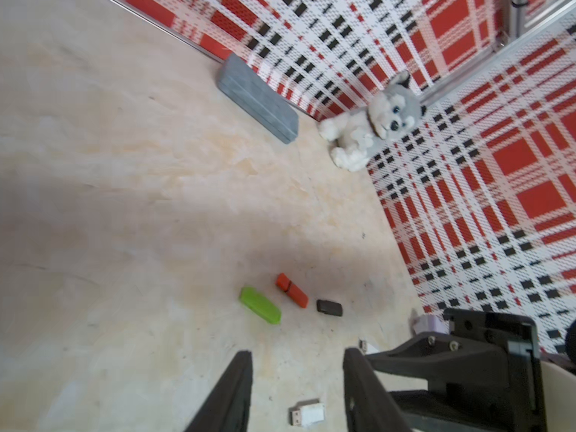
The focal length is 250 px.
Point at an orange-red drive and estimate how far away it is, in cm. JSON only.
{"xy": [283, 283], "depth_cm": 34.1}
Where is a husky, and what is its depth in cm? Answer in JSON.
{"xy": [361, 129], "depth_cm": 59.4}
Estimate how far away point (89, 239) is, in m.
0.210
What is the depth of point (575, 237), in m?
0.577
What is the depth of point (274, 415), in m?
0.266
